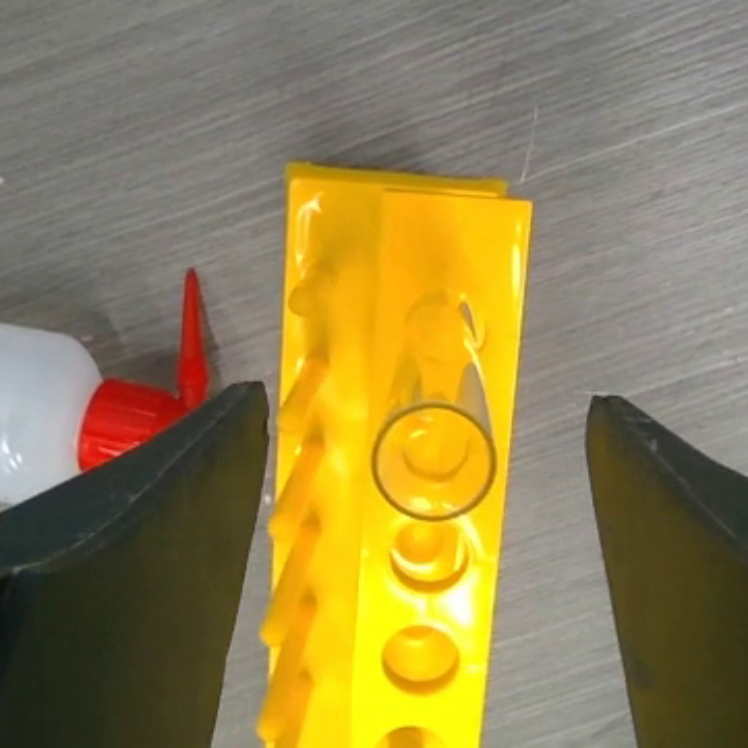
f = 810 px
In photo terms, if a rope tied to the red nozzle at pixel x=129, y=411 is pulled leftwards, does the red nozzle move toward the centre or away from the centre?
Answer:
away from the centre
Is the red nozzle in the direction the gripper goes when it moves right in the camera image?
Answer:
no
